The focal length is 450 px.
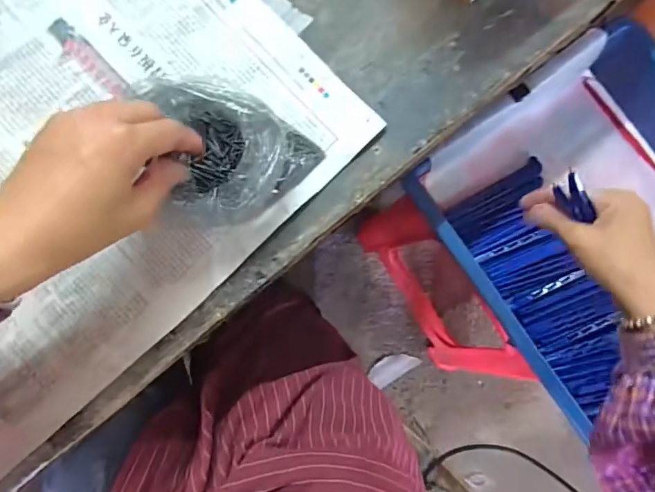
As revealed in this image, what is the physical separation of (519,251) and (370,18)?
278 millimetres

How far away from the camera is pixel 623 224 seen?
0.33 m

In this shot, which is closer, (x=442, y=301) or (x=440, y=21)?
(x=440, y=21)

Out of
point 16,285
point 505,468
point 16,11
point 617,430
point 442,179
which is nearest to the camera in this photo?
point 16,285

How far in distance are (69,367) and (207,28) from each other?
0.28 m

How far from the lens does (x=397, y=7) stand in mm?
364

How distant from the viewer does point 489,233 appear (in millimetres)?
493

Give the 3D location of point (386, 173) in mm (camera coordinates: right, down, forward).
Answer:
(46, -57, 354)

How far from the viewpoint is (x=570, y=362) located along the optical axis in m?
0.47

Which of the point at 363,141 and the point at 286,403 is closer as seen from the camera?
the point at 363,141

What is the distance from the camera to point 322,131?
13.97 inches

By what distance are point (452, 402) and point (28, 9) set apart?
91.8 cm

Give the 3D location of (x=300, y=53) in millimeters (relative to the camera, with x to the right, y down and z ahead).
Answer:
(-21, -154, 360)

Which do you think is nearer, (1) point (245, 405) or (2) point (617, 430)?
(2) point (617, 430)

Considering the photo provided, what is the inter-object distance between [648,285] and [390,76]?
244 mm

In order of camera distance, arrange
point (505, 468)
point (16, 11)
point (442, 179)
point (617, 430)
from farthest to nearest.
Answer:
point (505, 468) > point (442, 179) > point (16, 11) > point (617, 430)

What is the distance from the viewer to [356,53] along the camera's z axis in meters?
0.36

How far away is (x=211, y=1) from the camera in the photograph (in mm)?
360

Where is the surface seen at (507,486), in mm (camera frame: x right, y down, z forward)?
(343, 458, 858)

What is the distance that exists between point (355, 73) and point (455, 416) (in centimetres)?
79.5

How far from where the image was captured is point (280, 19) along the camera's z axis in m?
0.36

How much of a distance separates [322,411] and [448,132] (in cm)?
28.9

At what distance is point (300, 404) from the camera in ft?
1.45
